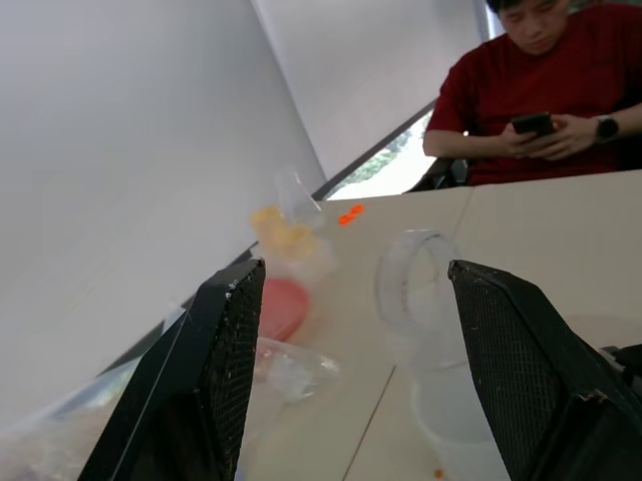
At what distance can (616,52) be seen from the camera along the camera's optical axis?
3.061ft

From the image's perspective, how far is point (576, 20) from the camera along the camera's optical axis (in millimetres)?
971

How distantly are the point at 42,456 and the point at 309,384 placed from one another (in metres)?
0.27

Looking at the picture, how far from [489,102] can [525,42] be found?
16.2 cm

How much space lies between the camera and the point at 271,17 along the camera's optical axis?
98.6 cm

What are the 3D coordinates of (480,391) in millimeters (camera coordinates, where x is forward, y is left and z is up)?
(87, -36, -33)

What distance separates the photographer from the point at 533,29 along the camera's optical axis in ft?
3.14

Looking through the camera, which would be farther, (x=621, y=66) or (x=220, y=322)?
(x=621, y=66)

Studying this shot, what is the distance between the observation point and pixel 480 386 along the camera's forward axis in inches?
3.43

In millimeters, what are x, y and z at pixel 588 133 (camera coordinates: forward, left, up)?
(892, -615, 249)

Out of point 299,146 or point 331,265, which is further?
point 299,146

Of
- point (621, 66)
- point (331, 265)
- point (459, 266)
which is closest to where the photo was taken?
point (459, 266)

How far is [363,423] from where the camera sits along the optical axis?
15.02 inches

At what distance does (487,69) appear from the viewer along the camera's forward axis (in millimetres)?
1078

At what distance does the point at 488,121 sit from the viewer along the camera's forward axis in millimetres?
1091

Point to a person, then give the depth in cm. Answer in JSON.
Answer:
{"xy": [541, 90], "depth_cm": 100.8}

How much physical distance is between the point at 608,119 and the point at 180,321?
1.11 metres

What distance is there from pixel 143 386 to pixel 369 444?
1.141ft
